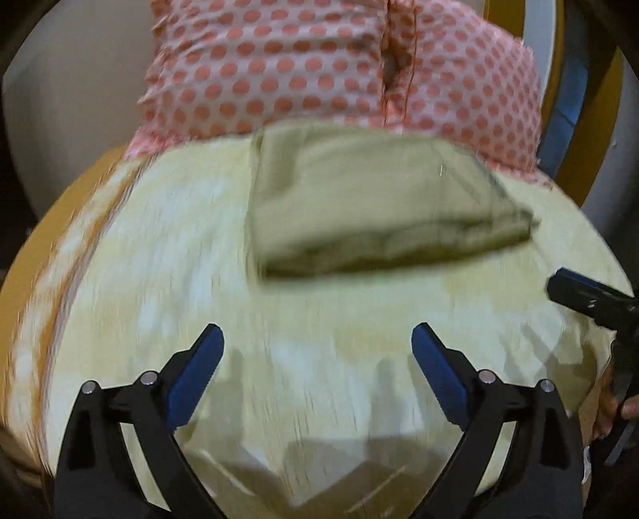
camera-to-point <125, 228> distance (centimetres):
19.1
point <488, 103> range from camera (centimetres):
31.5
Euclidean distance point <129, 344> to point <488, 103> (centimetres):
61.1
